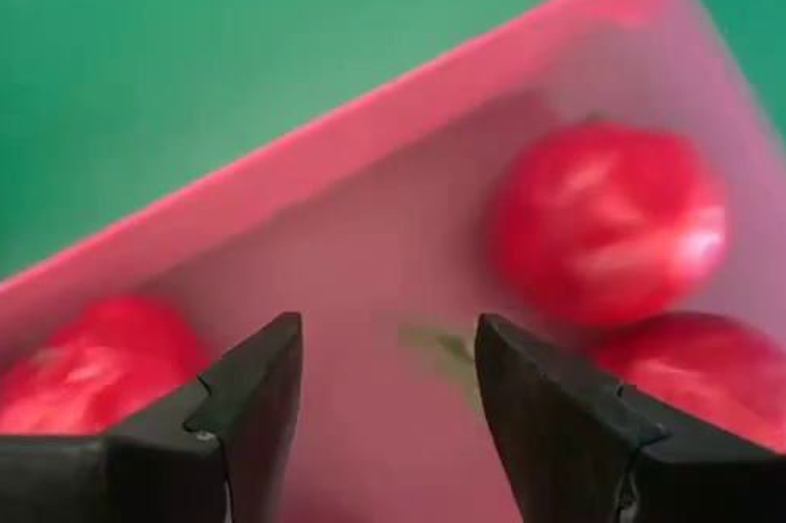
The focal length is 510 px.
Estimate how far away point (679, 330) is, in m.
0.17
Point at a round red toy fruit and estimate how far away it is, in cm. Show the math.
Pixel: (607, 208)
Endpoints: (607, 123), (607, 324)
Span in the image = 324 - 123 = 201 px
True span ≈ 6.7 cm
Depth = focal length · true span / span in the image = 510 · 6.7 / 201 = 17.0 cm
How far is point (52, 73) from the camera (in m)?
0.22
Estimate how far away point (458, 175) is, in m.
0.22
